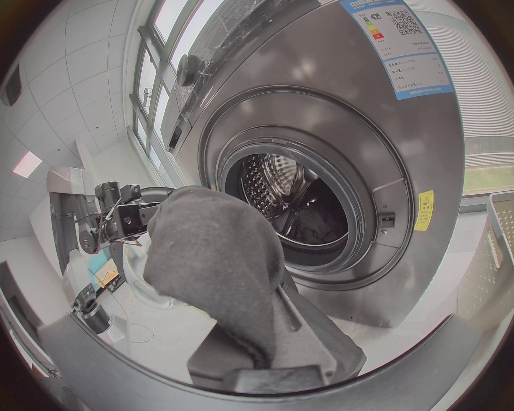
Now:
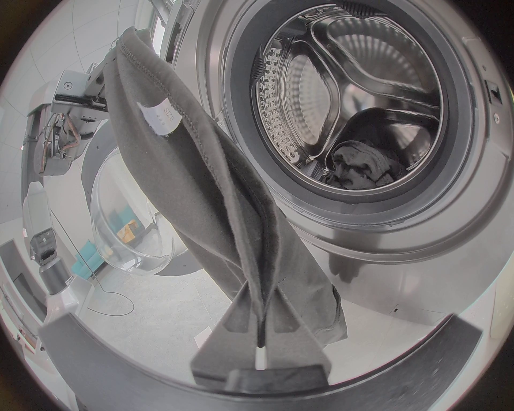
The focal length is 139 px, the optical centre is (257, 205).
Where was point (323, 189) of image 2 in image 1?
[291, 244]
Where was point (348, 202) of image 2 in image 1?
[304, 253]
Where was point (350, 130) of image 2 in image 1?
[312, 189]
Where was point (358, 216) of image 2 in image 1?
[306, 265]
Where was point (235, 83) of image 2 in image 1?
[228, 187]
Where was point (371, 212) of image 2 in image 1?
[313, 263]
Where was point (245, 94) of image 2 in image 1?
[235, 188]
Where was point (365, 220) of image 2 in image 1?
[310, 268]
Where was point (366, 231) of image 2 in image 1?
[312, 273]
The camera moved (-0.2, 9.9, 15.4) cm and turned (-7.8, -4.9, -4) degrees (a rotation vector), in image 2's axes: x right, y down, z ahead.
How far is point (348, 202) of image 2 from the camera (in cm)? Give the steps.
Match in image 1: (304, 253)
Lens distortion: too large to triangulate
Depth ≈ 21.5 cm
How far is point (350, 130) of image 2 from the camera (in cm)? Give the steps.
Match in image 1: (312, 189)
Lens distortion: too large to triangulate
Depth ≈ 31.4 cm
